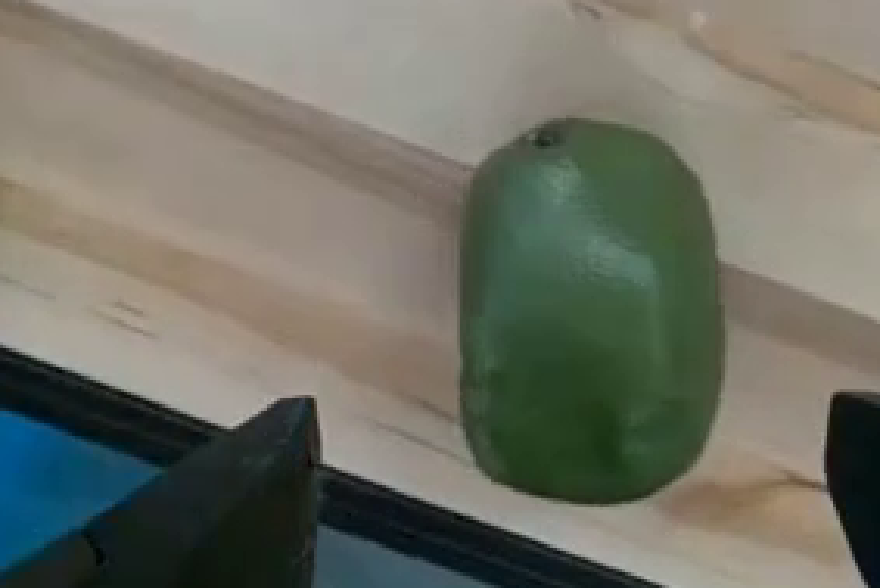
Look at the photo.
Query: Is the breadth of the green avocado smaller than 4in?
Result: yes
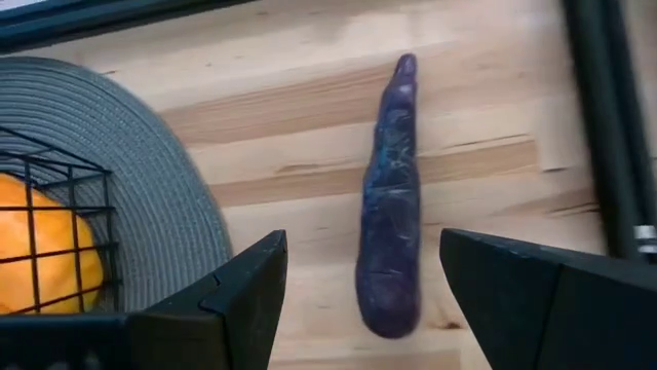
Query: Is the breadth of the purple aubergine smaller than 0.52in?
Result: no
